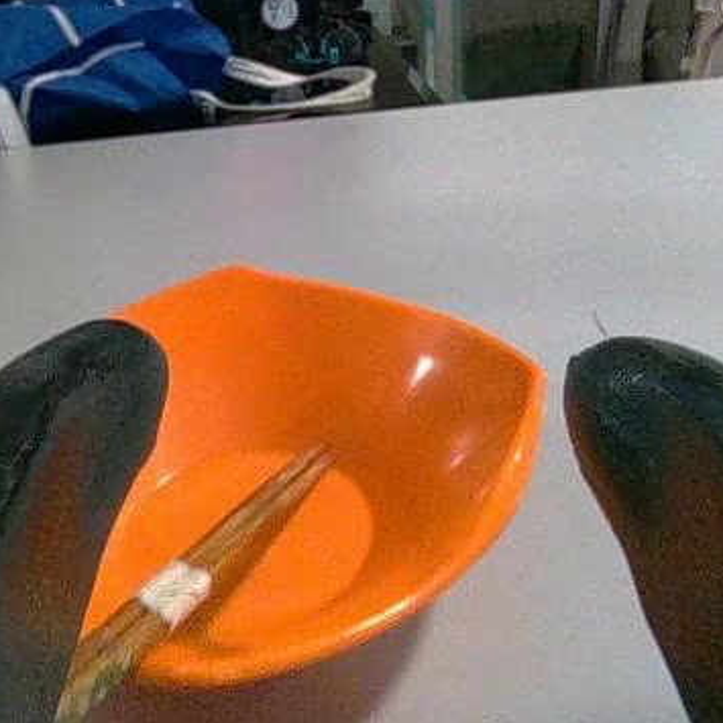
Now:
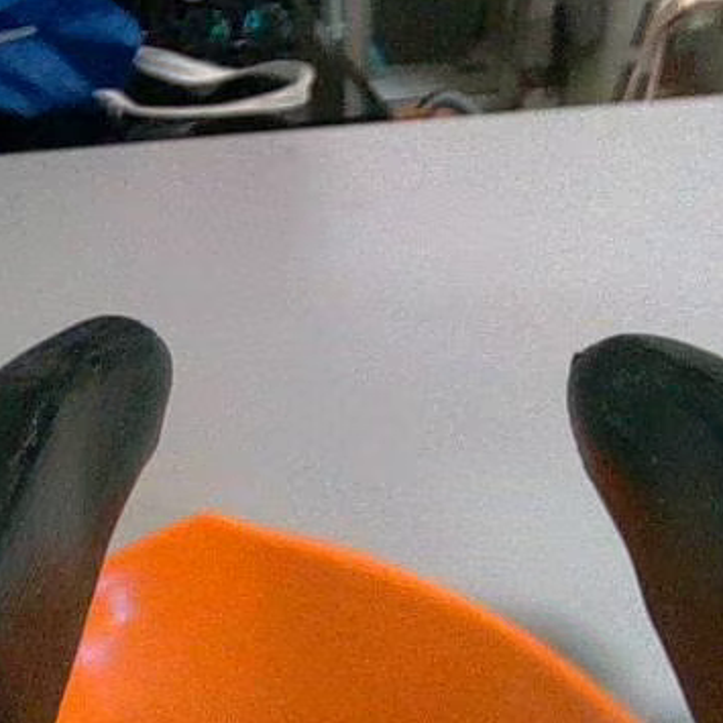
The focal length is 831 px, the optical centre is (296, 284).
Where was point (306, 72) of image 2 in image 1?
[368, 74]
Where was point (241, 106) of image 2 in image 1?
[312, 102]
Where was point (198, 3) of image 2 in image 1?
[283, 31]
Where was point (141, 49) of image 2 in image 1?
[230, 59]
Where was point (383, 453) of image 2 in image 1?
[387, 291]
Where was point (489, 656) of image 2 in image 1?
[413, 330]
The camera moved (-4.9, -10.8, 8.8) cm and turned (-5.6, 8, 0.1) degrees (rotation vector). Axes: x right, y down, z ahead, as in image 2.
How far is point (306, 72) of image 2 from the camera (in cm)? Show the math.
Match in image 1: (368, 74)
Lens distortion: small
With the camera's turn undone = (368, 74) rotated by (5.6, -8, -0.1) degrees = (252, -14)
Disparity in y = -14 - 72 = -86 px
Pixels from centre = -14 - 284 = -298 px
Depth = (focal length · move down - pixels from centre · move ahead) / disparity = (831 · (-10.8) - (-298) · 8.8) / (-86) = (-8974.8 - (-2622.4)) / (-86) = -6352.4 / (-86) = 73.9 cm
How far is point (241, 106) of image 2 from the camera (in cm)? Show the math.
Match in image 1: (312, 102)
Lens distortion: small
With the camera's turn undone = (312, 102) rotated by (5.6, -8, -0.1) degrees = (194, 13)
Disparity in y = 13 - 106 = -93 px
Pixels from centre = 13 - 284 = -271 px
Depth = (focal length · move down - pixels from centre · move ahead) / disparity = (831 · (-10.8) - (-271) · 8.8) / (-93) = (-8974.8 - (-2384.8)) / (-93) = -6590 / (-93) = 70.9 cm
